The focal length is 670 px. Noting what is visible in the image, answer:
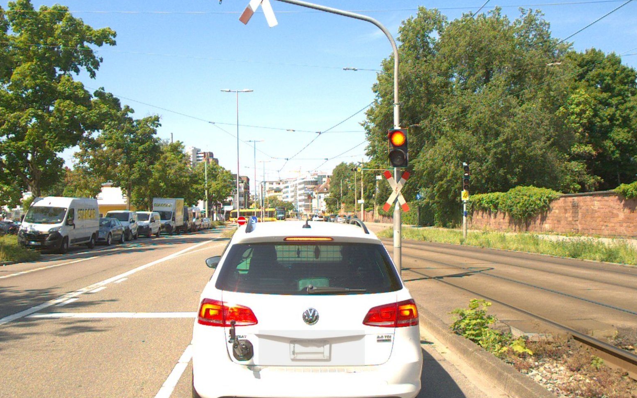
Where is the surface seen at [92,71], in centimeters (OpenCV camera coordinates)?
(-1190, -642, 3481)

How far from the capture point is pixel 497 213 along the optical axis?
4537 cm

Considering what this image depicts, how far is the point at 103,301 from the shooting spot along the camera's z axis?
11.5 meters

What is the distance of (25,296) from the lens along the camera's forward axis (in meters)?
12.5

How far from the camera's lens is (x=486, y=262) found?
18.8 m

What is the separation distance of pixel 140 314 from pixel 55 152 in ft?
83.4

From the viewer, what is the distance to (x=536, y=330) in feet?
25.6

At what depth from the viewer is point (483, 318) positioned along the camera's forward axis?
7.72 m

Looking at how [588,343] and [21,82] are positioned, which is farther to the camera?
[21,82]

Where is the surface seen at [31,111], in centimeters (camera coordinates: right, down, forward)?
(-1471, -432, 3375)

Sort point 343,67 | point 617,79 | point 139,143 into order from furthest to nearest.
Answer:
point 617,79 > point 139,143 > point 343,67

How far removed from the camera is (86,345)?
7611 mm

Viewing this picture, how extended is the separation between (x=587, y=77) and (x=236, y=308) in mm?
84201

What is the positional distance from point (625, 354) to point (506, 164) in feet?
154

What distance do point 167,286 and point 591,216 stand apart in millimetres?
24206

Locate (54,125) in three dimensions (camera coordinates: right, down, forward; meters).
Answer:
(-12.21, -3.25, 30.49)

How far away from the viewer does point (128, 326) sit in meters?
9.05

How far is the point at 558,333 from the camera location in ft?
25.0

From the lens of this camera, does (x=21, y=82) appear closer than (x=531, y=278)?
No

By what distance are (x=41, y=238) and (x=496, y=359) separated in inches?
1047

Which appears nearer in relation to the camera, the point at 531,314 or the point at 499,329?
the point at 499,329

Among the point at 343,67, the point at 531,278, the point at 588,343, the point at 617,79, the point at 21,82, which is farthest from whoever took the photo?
the point at 617,79

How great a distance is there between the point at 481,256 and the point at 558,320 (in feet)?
43.5
